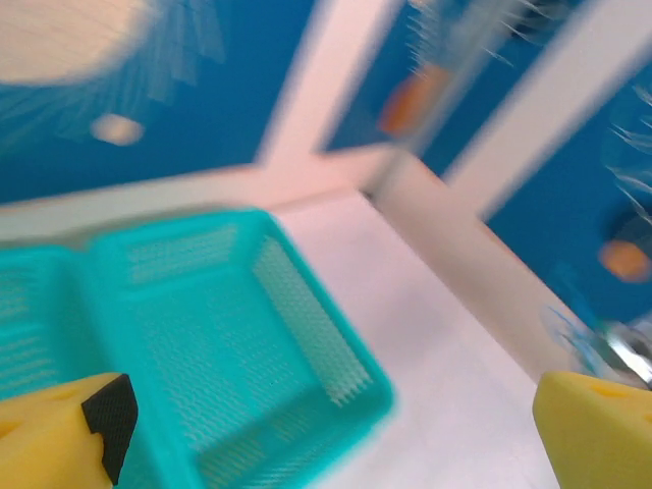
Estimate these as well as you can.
### camera to the spot at pixel [430, 473] distance pls
About 562 mm.

### depth of the spot at pixel [148, 166]
About 501 mm.

### Is it the case that the spot at pixel [360, 40] lies farther from the camera than the spot at pixel [39, 442]?
Yes.

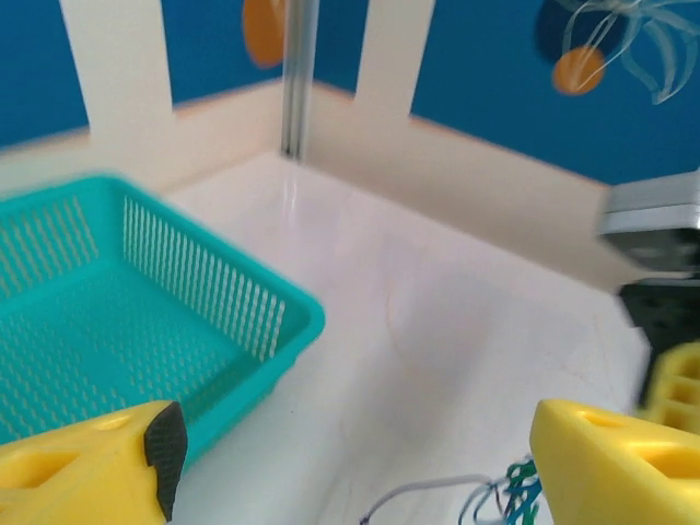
### camera to the spot at pixel [387, 303] distance pls
About 545 mm.

### depth of the spot at pixel [529, 384]
About 473 mm.

### Is it the case that the spot at pixel [631, 188] lies farther from the camera than the spot at pixel [211, 113]?
No.

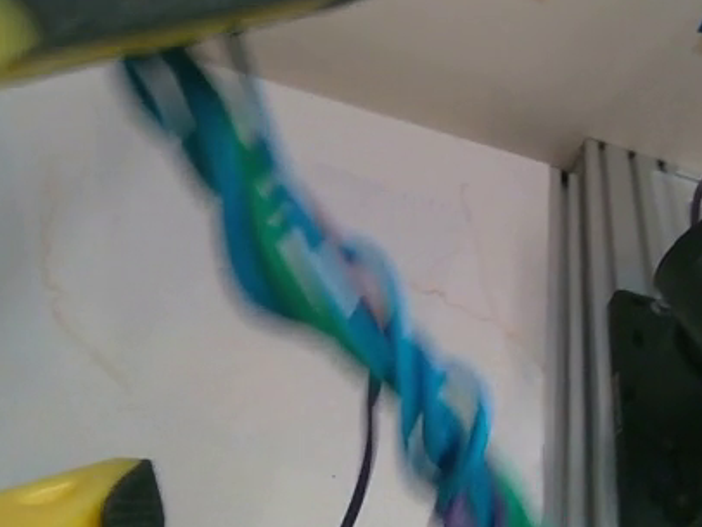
### camera to the spot at pixel [440, 253] distance pls
About 462 mm.

### depth of the spot at pixel [685, 144]
About 596 mm.

